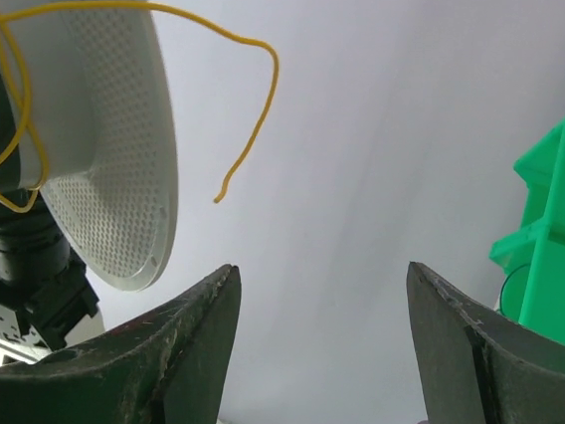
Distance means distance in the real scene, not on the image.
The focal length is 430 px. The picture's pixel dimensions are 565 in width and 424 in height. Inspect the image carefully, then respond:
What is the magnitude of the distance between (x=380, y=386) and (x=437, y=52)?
0.587 m

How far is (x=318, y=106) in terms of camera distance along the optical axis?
0.717 metres

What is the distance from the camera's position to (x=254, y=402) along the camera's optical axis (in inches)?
32.94

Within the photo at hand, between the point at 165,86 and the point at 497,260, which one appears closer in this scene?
the point at 165,86

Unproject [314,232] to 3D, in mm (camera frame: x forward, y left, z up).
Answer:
(754, -58, -36)

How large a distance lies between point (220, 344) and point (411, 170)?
2.051 ft

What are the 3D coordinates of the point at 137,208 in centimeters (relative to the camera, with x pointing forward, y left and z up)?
(18.1, 5.7, 0.1)

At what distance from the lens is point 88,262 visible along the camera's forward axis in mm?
251

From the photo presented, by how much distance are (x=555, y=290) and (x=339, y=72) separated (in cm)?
48.3

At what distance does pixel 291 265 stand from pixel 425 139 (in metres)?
0.317

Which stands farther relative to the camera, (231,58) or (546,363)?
(231,58)

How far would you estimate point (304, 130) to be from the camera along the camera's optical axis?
0.730 metres

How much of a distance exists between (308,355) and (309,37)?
1.833 ft

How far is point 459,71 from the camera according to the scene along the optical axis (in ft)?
2.133

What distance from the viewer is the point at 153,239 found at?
0.179 meters

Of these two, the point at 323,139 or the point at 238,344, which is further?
the point at 238,344

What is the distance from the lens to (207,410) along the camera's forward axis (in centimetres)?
11.1

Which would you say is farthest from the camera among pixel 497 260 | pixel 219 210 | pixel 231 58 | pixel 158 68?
pixel 219 210

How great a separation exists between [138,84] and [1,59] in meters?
0.054

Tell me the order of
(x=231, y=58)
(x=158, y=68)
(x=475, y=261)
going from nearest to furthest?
(x=158, y=68), (x=475, y=261), (x=231, y=58)

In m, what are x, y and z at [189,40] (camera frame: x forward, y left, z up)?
(0.757, 0.156, 0.294)

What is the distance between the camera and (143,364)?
75mm

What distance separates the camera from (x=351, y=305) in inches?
29.83
